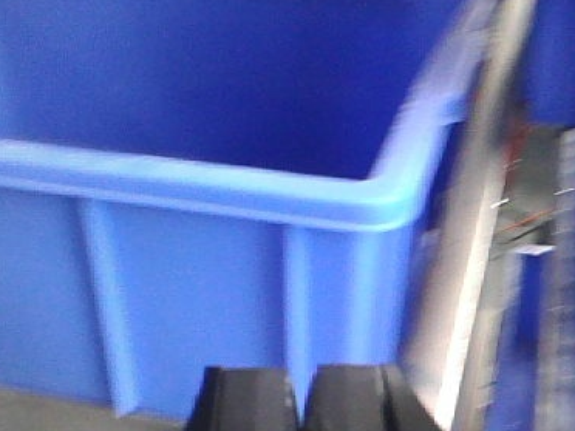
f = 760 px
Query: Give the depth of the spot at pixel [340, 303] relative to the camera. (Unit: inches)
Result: 13.3 in
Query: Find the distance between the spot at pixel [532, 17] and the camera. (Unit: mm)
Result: 724 mm
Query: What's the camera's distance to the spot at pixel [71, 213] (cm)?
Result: 34.9 cm
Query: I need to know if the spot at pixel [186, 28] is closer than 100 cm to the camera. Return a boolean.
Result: true
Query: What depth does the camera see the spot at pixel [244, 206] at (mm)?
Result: 316 mm
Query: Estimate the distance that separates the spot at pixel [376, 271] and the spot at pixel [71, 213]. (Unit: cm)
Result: 14.0 cm
